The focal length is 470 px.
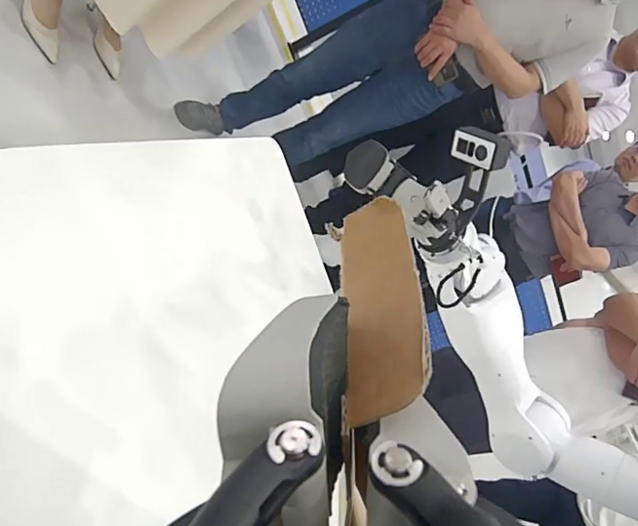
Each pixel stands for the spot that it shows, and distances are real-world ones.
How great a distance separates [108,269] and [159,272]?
60mm

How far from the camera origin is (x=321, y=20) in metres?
3.178

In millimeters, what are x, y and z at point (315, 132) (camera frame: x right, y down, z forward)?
(-10, -446, 1699)

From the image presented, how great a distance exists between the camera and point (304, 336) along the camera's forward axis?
0.368ft

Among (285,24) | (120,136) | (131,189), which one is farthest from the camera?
(285,24)

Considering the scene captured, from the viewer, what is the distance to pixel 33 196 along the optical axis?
35.5 cm

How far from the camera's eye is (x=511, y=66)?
1293 mm

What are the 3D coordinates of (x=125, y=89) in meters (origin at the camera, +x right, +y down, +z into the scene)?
(-0.592, -0.527, 1.545)

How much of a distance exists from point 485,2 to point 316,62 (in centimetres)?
56.7

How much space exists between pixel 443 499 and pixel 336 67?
1708mm

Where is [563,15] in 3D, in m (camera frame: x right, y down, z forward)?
(0.645, -0.655, 1.270)

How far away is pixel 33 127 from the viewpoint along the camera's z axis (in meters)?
1.177

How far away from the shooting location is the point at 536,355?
4.235 feet

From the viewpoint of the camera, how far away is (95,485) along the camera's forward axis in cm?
31.1

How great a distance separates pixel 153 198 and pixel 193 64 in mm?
1723

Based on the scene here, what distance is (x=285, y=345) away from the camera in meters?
0.110

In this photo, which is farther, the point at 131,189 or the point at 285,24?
the point at 285,24

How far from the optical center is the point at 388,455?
0.082 m

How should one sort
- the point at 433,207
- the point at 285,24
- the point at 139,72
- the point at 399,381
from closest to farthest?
the point at 399,381 < the point at 433,207 < the point at 139,72 < the point at 285,24

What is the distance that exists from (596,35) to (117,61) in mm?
1374

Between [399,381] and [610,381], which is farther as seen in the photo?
[610,381]

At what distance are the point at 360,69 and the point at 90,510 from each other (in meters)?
1.565
